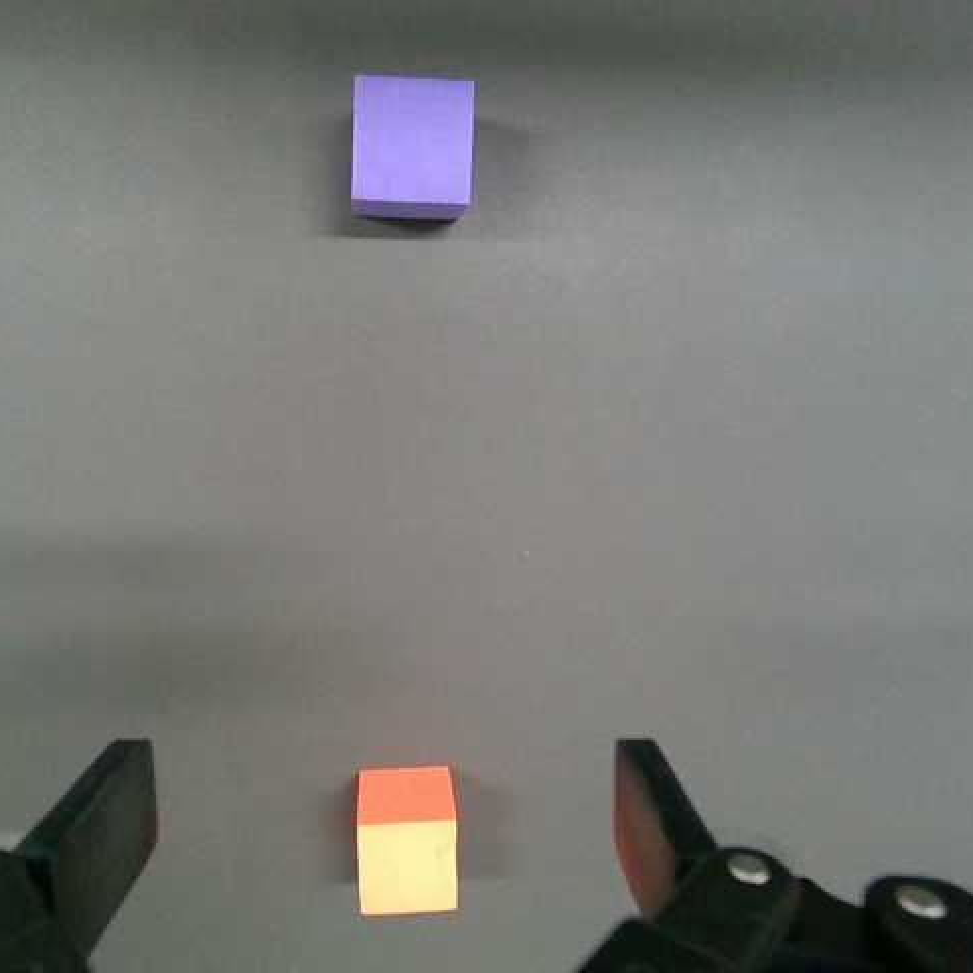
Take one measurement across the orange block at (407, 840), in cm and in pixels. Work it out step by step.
Real size ~ 5.9 cm
Endpoints: (357, 843), (454, 839)
Size in pixels = sqrt((454 - 357)**2 + (843 - 839)**2) = 97 px
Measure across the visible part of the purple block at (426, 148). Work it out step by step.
Real size ~ 6.0 cm
Endpoints: (353, 145), (471, 150)
Size in pixels = sqrt((471 - 353)**2 + (150 - 145)**2) = 118 px
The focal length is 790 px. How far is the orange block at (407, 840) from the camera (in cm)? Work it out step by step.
Depth = focal length * real size / size in pixels = 790 * 5.9 / 97 = 48.1 cm
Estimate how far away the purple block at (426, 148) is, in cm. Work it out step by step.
Depth = focal length * real size / size in pixels = 790 * 6.0 / 118 = 40.2 cm
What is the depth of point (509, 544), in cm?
50.1
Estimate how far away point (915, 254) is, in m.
0.48
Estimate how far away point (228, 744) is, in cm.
51.7
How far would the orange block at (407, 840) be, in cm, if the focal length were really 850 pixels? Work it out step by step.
Depth = focal length * real size / size in pixels = 850 * 5.9 / 97 = 51.7 cm
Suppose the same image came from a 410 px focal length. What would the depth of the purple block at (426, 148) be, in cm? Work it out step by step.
Depth = focal length * real size / size in pixels = 410 * 6.0 / 118 = 20.8 cm
